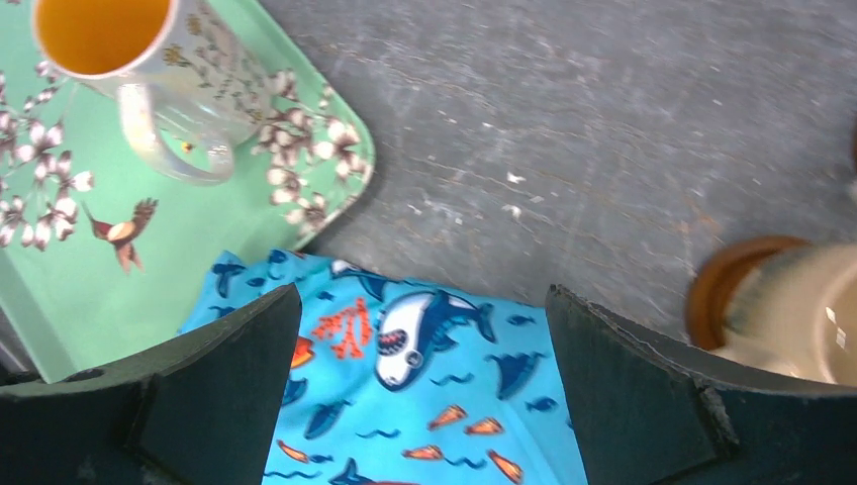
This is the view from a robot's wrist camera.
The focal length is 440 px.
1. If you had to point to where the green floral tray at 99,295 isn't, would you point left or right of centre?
Right
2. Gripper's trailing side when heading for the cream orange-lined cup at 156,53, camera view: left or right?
Right
